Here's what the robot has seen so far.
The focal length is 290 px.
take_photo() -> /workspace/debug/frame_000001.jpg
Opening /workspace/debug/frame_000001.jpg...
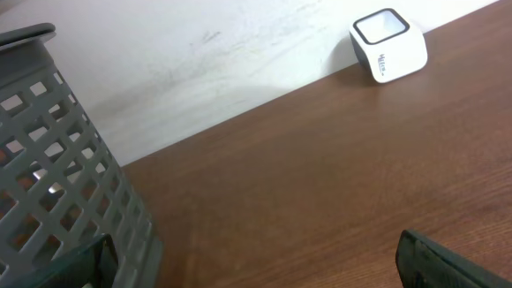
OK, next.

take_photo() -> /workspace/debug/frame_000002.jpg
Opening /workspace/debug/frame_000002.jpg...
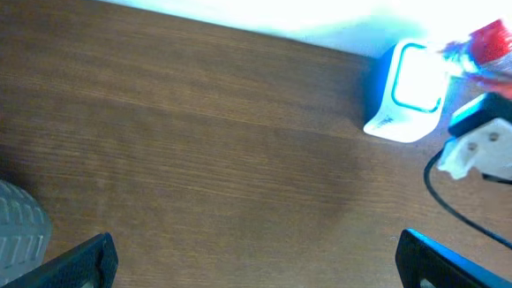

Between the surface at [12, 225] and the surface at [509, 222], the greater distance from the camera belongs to the surface at [509, 222].
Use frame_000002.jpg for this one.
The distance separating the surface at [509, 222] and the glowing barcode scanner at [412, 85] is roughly 0.28 m.
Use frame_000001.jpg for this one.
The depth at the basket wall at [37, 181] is 0.22 m.
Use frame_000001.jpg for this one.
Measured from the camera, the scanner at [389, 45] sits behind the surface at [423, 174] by 0.15 m.
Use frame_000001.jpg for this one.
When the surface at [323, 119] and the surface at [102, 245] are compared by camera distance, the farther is the surface at [323, 119].
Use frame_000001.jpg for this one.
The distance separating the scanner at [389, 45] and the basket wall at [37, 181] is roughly 0.49 m.
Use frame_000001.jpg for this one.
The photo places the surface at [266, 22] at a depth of 0.55 m.
